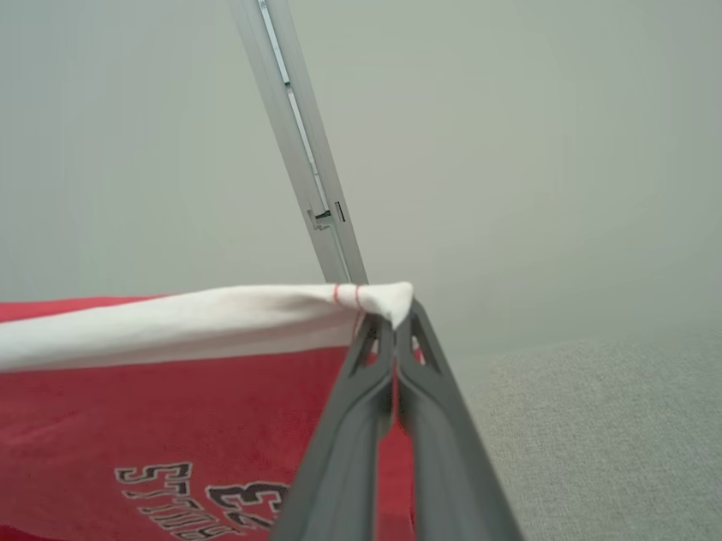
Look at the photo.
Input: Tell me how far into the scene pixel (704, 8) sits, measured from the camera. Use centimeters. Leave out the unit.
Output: 53.4
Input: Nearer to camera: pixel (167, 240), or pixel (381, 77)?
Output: pixel (381, 77)
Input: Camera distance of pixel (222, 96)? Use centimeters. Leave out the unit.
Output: 65.5
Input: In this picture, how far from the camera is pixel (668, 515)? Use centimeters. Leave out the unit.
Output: 23.7
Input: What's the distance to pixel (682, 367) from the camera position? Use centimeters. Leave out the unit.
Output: 34.9
